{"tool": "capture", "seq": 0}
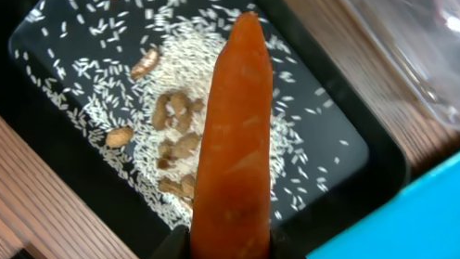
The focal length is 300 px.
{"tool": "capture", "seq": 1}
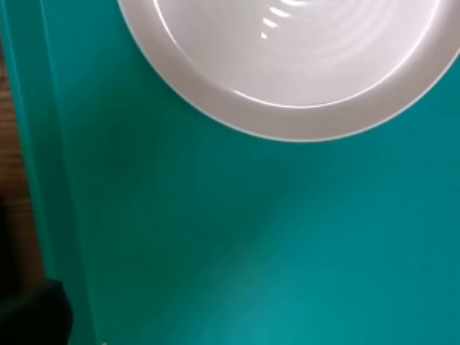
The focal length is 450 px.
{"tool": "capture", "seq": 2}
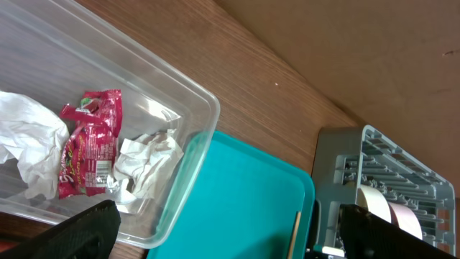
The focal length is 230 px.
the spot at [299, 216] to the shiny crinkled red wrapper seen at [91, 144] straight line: 405 millimeters
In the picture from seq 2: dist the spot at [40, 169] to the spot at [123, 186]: 89 millimeters
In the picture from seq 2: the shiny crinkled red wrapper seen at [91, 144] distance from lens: 283 millimeters
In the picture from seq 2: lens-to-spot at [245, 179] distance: 424 millimeters
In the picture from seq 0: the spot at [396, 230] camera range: 230 millimeters
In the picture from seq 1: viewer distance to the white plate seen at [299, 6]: 229 millimeters
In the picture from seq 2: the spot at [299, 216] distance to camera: 482 millimeters
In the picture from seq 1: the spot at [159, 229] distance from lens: 272 millimeters
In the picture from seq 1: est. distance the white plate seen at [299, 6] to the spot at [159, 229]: 148 millimeters
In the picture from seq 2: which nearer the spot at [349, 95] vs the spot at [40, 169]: the spot at [40, 169]
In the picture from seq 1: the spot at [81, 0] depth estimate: 235 millimeters
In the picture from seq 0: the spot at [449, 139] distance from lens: 214 millimeters
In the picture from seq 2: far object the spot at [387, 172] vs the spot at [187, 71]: the spot at [387, 172]
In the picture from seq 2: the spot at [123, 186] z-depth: 297 millimeters
